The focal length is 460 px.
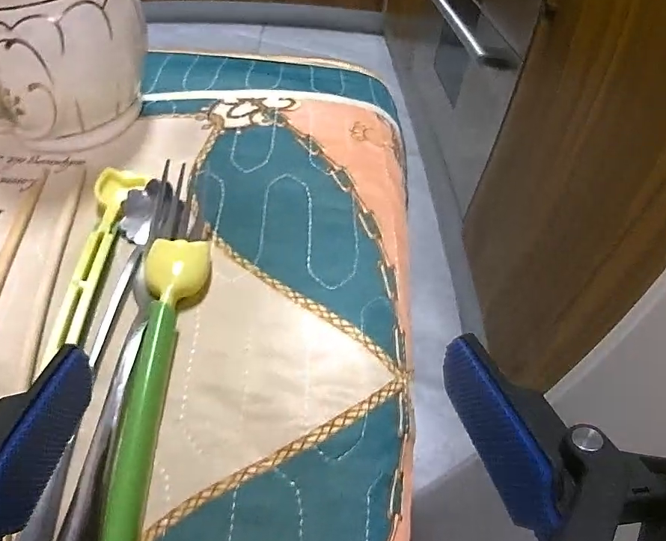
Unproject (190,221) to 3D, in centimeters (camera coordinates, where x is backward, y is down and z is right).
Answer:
(-18.6, -2.0, -5.9)

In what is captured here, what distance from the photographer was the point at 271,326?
15.9 centimetres

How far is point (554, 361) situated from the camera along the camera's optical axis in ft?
1.54

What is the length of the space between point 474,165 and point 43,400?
0.75 m

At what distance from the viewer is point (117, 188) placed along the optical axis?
0.19 metres

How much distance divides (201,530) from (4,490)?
0.219ft

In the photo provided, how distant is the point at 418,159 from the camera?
1.07 m

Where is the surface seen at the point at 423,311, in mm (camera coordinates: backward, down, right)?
(-806, 74, 161)

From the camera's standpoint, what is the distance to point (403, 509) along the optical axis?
0.13 m

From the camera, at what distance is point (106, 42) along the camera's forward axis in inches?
6.70

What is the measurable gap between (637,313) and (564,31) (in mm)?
378

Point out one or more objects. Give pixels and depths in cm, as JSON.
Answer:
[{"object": "patterned cloth", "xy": [307, 249], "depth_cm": 18.3}, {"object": "white double ceramic utensil holder", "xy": [7, 54], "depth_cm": 14.8}]

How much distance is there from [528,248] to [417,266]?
334mm

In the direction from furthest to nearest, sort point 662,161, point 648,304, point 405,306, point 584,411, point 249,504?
1. point 662,161
2. point 584,411
3. point 648,304
4. point 405,306
5. point 249,504

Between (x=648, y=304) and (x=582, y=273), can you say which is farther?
(x=582, y=273)

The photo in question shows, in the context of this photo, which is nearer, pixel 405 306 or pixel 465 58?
pixel 405 306

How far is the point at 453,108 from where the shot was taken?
0.84 metres

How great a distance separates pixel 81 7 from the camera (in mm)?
152
